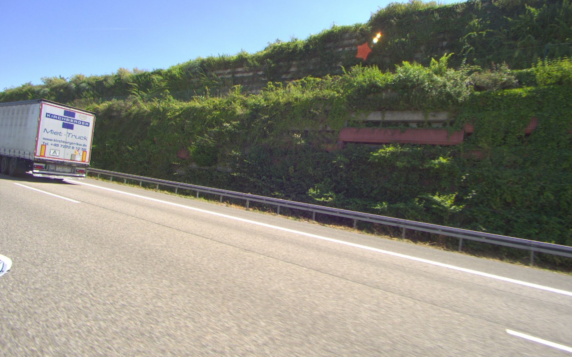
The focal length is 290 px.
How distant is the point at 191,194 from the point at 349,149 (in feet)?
36.5

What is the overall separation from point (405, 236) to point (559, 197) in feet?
19.9

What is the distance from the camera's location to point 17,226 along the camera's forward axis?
19.3ft

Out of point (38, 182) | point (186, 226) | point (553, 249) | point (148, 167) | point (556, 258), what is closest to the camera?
point (186, 226)

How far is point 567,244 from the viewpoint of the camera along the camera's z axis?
10.5 m

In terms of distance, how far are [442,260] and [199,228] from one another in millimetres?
6947

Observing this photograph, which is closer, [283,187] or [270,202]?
[270,202]

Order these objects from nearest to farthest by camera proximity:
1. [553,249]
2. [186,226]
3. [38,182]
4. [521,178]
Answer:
1. [186,226]
2. [553,249]
3. [521,178]
4. [38,182]

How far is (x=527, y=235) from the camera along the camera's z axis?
11.4 meters

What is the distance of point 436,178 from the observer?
14.0 meters

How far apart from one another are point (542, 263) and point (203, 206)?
13.9m

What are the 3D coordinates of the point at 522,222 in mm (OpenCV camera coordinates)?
(9155, 1341, 11425)

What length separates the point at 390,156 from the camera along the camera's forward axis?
563 inches

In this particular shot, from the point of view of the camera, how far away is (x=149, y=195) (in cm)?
1634

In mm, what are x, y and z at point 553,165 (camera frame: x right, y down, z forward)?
(10691, -815, 11783)

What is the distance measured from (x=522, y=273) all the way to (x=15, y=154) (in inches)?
891

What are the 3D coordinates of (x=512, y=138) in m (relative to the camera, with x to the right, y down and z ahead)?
(9.78, -1.99, 12.75)

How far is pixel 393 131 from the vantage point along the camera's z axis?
50.8 ft

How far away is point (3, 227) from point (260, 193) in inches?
505

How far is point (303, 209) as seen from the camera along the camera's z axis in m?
13.6

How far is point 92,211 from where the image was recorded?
8602 millimetres

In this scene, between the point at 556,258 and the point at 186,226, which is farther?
the point at 556,258

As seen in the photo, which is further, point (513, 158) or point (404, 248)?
point (513, 158)
